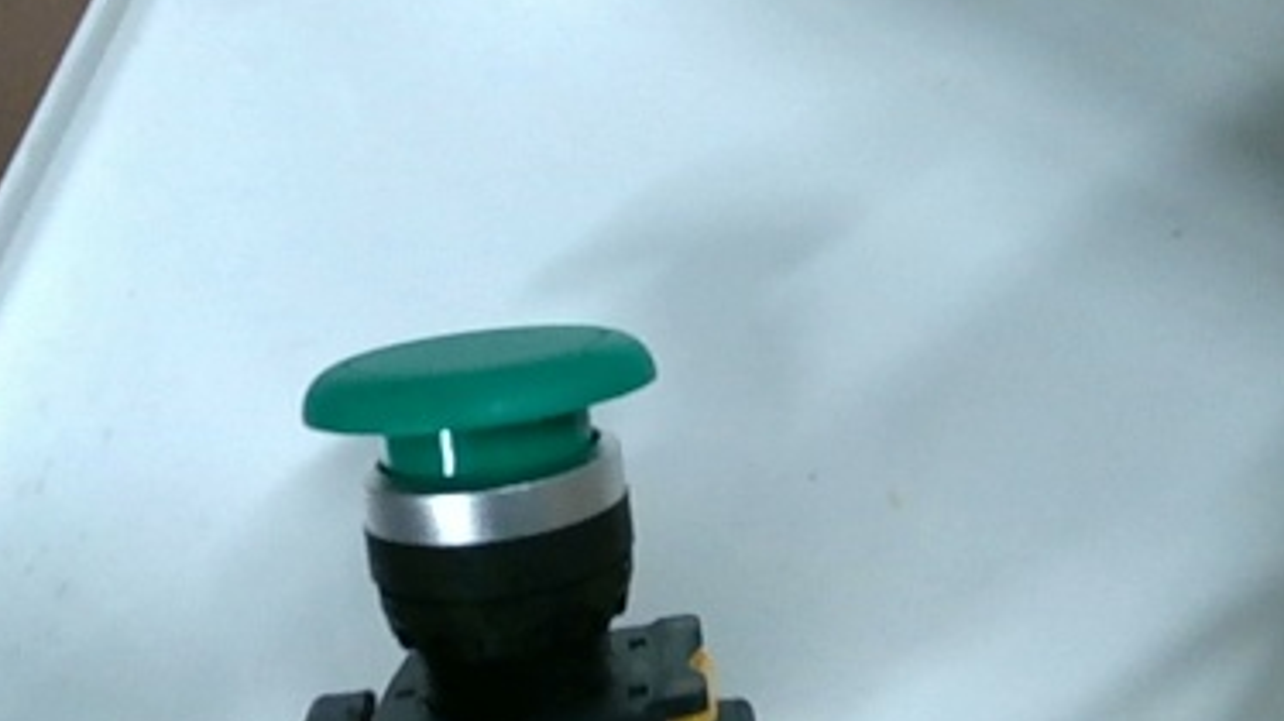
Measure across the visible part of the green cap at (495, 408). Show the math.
Real size ~ 3.3 cm
Edges: (314, 426), (615, 397)
Apparent size = sqrt((615 - 314)**2 + (426 - 397)**2) = 302 px
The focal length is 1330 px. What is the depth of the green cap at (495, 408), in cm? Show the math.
Distance = focal length * real size / apparent size = 1330 * 3.3 / 302 = 14.5 cm
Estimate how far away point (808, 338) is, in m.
0.243
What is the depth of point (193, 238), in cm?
20.6
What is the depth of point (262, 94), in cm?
21.0
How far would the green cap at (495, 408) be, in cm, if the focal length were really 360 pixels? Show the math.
Distance = focal length * real size / apparent size = 360 * 3.3 / 302 = 3.9 cm
